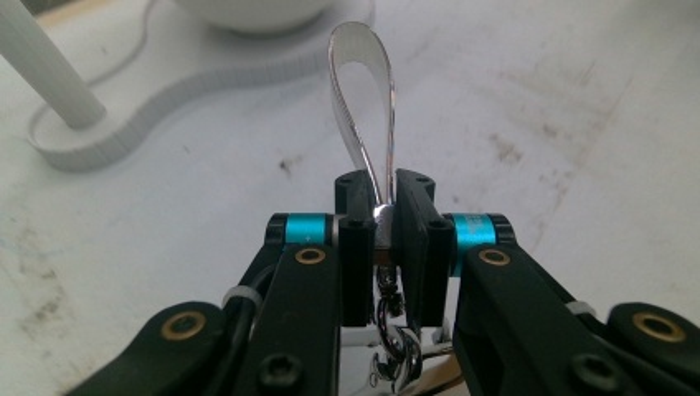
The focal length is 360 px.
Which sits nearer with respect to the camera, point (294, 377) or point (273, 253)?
point (294, 377)

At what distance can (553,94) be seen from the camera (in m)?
0.215

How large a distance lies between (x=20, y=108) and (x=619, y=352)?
31.4 cm

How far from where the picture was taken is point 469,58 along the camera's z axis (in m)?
0.239

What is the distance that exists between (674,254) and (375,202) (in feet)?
0.464

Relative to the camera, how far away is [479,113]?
20.8 centimetres

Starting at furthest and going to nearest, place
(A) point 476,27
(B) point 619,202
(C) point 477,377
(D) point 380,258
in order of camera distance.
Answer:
(A) point 476,27
(B) point 619,202
(D) point 380,258
(C) point 477,377

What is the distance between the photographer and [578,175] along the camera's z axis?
0.590ft

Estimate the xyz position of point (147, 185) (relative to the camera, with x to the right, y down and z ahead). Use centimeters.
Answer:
(-10.5, -0.7, 18.6)

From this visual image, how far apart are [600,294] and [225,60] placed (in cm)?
23.4

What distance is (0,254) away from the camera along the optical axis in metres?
0.165

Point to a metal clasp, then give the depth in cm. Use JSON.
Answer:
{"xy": [395, 342], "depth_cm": 8.8}

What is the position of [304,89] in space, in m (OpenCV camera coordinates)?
(-0.029, -0.068, 0.226)

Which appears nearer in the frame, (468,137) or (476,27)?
(468,137)

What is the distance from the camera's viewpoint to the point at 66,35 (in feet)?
0.886

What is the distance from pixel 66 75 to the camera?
17.6 cm

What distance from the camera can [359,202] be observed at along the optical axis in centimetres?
9.6

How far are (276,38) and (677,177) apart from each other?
23.9 centimetres
